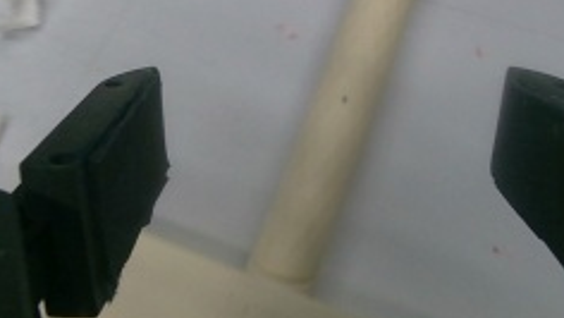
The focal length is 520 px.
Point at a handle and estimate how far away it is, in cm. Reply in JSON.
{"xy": [340, 113], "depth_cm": 17.3}
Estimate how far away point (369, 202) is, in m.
0.170
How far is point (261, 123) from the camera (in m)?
0.182
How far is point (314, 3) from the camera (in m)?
0.205
